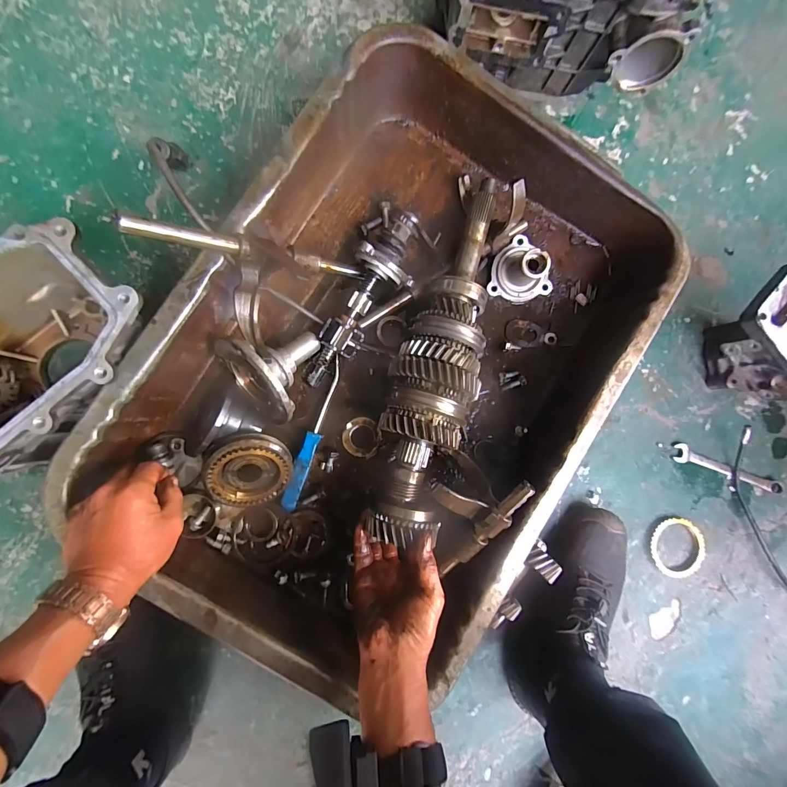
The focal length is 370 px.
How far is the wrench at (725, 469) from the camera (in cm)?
52.6
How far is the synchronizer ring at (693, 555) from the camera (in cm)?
50.7
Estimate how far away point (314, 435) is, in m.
0.45
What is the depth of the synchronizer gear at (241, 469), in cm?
41.7
